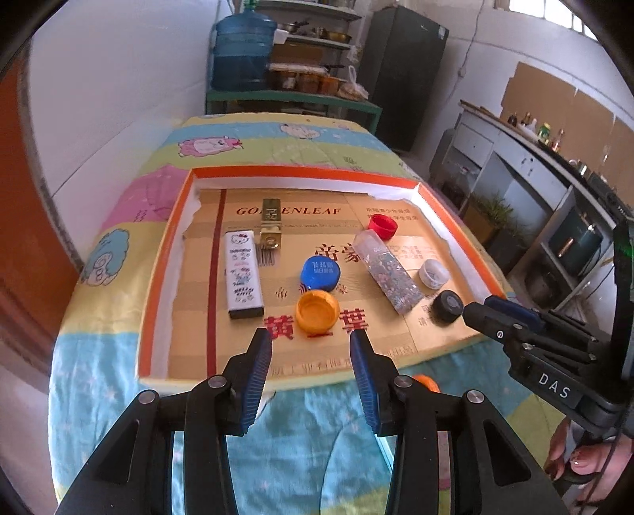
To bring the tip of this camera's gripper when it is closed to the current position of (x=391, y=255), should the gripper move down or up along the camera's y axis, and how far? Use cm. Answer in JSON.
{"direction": "up", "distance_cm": 4.8}

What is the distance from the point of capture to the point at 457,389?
15.1cm

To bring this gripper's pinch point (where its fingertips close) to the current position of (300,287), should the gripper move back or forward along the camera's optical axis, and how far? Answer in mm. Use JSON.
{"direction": "forward", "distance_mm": 60}

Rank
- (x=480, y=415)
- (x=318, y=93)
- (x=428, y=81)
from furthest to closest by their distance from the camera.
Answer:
(x=428, y=81) → (x=318, y=93) → (x=480, y=415)

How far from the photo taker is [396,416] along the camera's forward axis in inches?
2.55

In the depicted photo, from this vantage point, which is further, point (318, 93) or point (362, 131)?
point (318, 93)

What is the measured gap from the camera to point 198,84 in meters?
0.602

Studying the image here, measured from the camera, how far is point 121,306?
0.482ft

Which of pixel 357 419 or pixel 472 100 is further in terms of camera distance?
pixel 472 100

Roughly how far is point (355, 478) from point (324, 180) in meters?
0.293

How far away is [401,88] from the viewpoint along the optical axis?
159.0cm

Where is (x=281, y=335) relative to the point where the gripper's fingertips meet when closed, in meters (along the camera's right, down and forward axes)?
(-0.021, 0.009, 0.031)

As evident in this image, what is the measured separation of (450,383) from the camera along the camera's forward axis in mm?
154

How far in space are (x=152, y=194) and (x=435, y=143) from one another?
2.397 metres

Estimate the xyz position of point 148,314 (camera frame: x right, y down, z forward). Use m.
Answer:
(-0.098, 0.026, 0.122)

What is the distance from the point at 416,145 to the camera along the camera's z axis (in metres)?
2.104

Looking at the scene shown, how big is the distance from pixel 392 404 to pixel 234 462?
0.100 m

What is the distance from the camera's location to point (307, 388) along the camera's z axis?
140 millimetres

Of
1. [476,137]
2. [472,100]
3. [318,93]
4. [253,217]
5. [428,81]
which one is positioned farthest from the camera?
[428,81]

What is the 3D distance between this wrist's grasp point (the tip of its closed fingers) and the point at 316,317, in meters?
0.038

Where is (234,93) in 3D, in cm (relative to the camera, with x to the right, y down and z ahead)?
(-32.6, -74.8, 78.8)

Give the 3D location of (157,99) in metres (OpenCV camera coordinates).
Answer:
(-0.292, -0.323, 0.303)

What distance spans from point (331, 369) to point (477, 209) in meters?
1.401

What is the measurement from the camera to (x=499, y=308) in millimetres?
157

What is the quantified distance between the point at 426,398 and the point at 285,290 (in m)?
0.135

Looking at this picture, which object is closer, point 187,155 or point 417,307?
point 417,307

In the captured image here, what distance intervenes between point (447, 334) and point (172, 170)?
0.385 m
